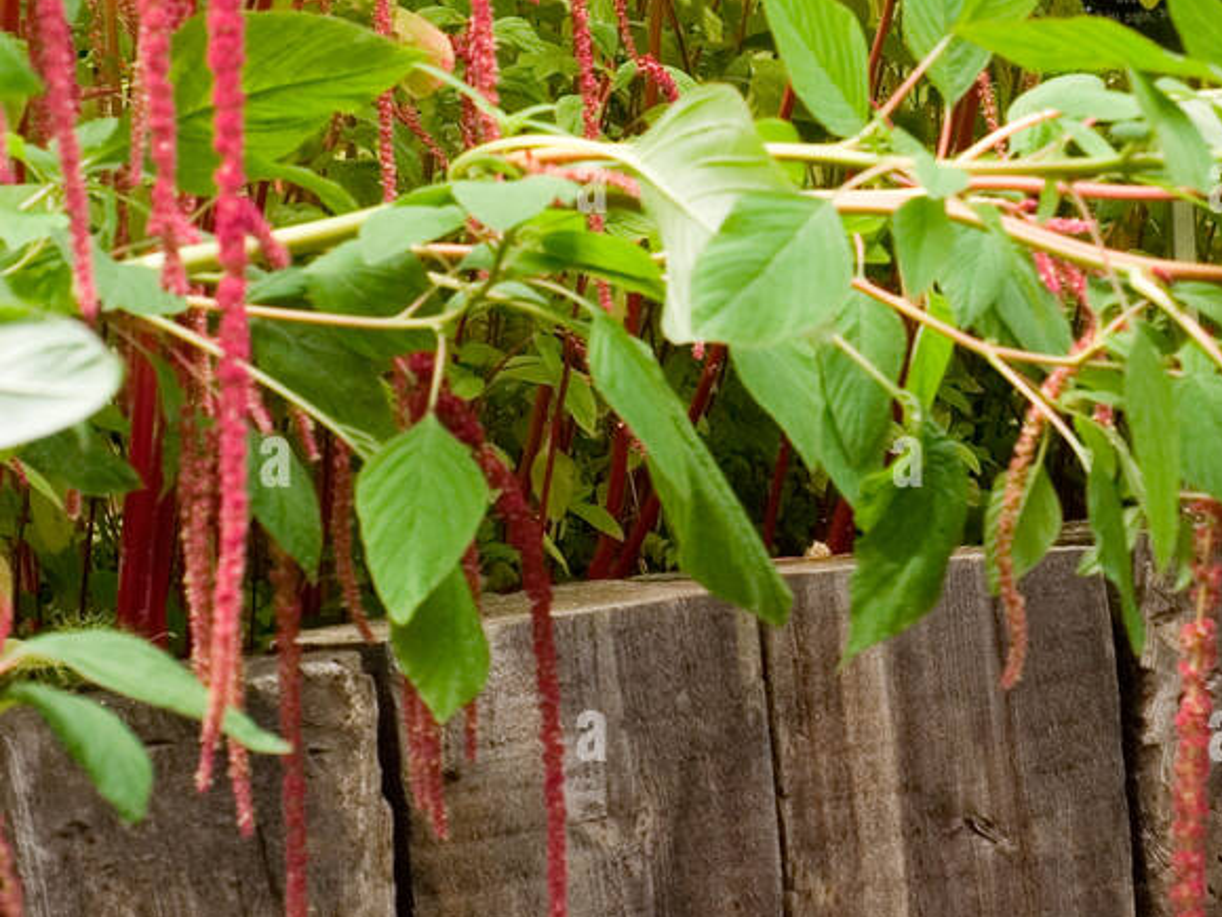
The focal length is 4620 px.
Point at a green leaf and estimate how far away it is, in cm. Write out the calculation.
Pixel: (685, 475)
Edges: (595, 313), (772, 622)
Span in the image = √((772 - 595)² + (622 - 313)²) = 356 px
Physical span ≈ 13.7 cm
Depth = focal length · physical span / span in the image = 4620 · 13.7 / 356 = 177.8 cm
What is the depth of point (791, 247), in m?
1.647
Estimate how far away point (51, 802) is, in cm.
197.0
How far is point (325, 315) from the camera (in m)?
1.767
